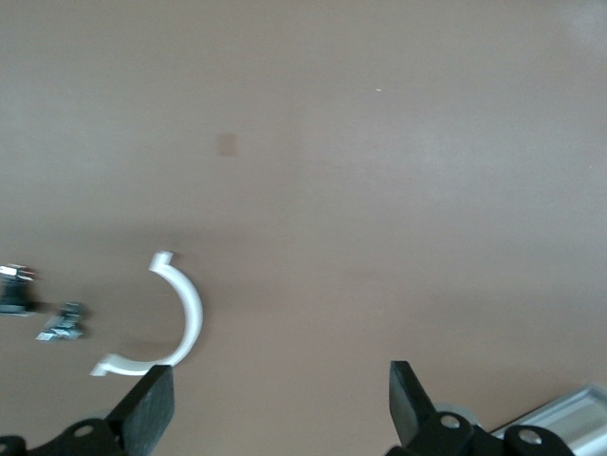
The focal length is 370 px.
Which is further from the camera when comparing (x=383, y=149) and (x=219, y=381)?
(x=219, y=381)

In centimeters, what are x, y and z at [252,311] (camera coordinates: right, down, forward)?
(-7.6, 11.1, 51.7)

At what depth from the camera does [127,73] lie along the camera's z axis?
1.532 ft

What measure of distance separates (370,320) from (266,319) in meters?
0.148

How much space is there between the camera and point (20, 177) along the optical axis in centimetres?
47.7

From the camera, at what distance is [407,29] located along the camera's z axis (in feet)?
1.564

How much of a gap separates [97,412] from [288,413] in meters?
0.276

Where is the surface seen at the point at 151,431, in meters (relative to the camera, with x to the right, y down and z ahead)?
(-0.056, 0.071, 0.130)

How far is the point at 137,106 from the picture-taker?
473 millimetres

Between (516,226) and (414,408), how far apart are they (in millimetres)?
489

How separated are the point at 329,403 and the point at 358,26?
1.722ft

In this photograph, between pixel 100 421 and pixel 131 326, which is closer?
pixel 100 421

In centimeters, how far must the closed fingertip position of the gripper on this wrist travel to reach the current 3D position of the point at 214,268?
36.2

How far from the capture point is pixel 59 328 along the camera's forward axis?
1.611 feet

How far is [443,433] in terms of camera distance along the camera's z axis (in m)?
0.098

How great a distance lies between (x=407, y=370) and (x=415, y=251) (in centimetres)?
39.8

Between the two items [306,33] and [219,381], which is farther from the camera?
[219,381]

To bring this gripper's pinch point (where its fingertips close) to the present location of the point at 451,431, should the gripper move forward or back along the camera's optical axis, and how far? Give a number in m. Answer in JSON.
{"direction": "back", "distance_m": 0.065}

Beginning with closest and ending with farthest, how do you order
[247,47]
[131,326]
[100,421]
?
[100,421], [247,47], [131,326]

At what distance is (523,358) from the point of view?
547 mm

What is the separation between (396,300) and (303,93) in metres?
0.313

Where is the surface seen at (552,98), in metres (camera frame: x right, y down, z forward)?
(0.337, -0.183, 0.498)

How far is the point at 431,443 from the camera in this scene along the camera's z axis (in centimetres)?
9.5

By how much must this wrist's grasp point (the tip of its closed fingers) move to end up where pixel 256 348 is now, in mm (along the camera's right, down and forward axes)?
(-61, 103, 361)

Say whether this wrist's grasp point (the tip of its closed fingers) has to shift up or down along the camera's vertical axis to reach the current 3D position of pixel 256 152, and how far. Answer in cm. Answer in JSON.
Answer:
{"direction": "up", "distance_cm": 16.8}

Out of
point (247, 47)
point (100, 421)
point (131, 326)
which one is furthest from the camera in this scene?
point (131, 326)

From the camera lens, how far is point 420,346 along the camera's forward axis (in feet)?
1.760
